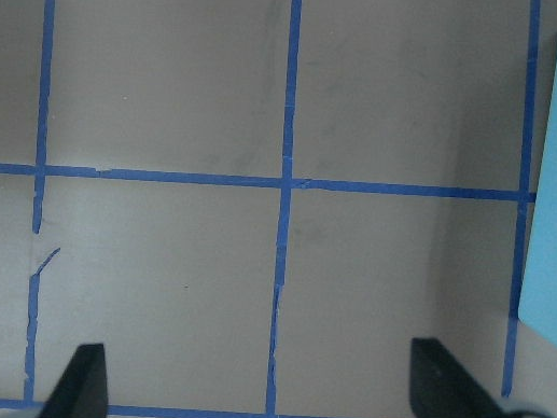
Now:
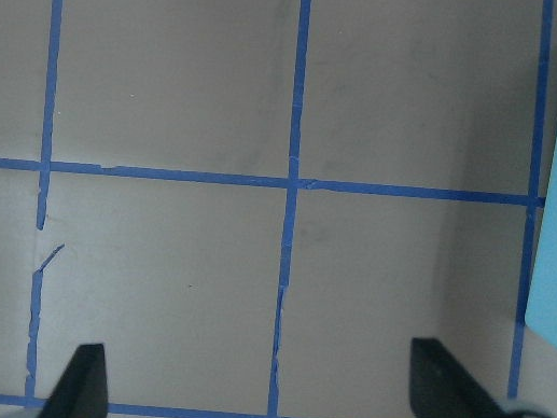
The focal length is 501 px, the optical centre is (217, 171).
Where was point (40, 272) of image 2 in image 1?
[37, 275]
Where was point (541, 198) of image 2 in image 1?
[532, 194]
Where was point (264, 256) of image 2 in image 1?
[259, 256]
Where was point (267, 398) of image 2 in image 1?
[265, 396]
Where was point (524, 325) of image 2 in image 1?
[517, 320]
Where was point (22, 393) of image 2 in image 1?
[21, 397]
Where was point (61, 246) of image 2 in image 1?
[58, 249]
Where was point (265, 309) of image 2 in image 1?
[261, 309]
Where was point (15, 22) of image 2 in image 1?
[8, 27]
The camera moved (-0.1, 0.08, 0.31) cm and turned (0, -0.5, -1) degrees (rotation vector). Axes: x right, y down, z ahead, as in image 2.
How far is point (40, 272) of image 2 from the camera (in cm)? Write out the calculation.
Match in image 1: (37, 275)
Lens distortion: small
Corrected for the turn = (37, 275) rotated by (0, 0.5, 1) degrees = (40, 272)
Disparity in x = 40 - 40 = 0 px, too small to triangulate
Depth by eye: about 50.2 cm
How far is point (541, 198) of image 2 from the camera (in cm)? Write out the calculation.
Match in image 1: (532, 194)
Lens distortion: small
Corrected for the turn = (532, 194) rotated by (0, 0.5, 1) degrees = (538, 200)
Disparity in x = 538 - 541 = -3 px, too small to triangulate
Depth by eye: about 49.4 cm
